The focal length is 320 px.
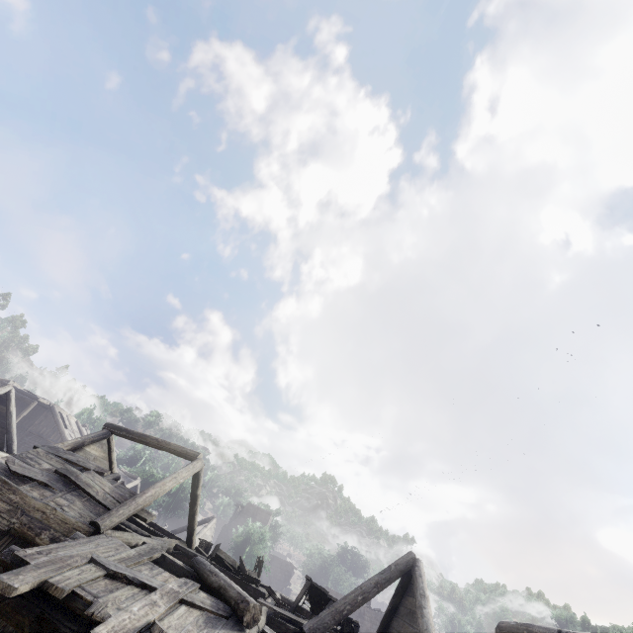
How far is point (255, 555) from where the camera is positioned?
37562 mm

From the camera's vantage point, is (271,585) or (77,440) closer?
(77,440)

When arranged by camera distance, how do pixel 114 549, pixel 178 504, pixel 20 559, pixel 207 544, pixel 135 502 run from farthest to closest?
pixel 178 504
pixel 207 544
pixel 135 502
pixel 114 549
pixel 20 559

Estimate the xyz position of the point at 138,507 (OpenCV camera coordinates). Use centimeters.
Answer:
(-551, 594, 982)

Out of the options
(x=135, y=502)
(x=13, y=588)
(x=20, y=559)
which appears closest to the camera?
(x=13, y=588)

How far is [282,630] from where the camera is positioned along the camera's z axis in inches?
357

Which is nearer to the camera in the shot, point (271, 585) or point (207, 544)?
point (207, 544)

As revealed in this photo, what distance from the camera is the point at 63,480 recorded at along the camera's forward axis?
10133mm

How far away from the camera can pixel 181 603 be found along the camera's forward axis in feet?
22.4

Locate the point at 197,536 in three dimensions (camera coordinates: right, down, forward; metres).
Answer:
(-10.50, 19.38, 27.88)

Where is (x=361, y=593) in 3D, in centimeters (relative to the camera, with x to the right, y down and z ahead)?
(142, 877, 1001)

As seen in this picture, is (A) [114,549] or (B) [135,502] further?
(B) [135,502]

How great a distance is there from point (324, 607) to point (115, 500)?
8.42 meters

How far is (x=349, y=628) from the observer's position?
1051 centimetres

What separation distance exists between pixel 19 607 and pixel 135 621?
7.39 feet

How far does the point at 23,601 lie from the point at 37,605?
0.28 m

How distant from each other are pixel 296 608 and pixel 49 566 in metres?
8.96

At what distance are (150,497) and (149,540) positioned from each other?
6.48ft

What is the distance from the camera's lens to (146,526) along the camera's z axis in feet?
45.7

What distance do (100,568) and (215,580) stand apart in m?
3.26

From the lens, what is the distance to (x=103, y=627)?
5090 mm

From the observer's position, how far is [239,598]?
24.2 ft

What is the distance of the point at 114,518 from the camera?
8930 millimetres
